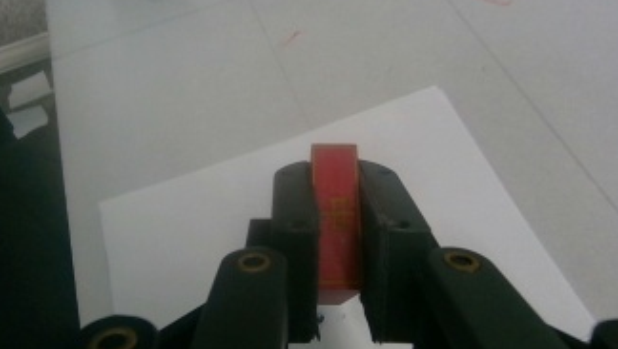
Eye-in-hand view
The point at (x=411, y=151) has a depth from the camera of 16.9 centimetres.
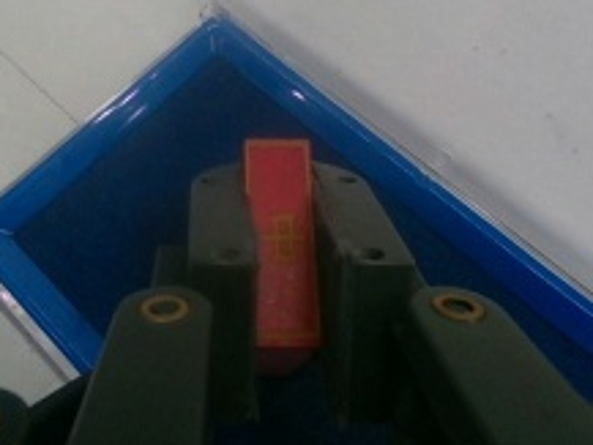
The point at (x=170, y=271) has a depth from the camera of 8.2 centimetres.
